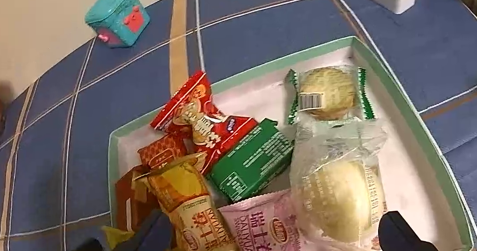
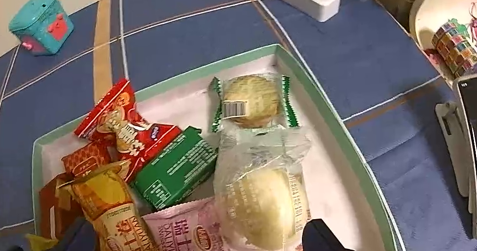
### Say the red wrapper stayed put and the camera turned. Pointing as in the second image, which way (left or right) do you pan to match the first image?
Left.

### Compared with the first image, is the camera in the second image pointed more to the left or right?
Right.

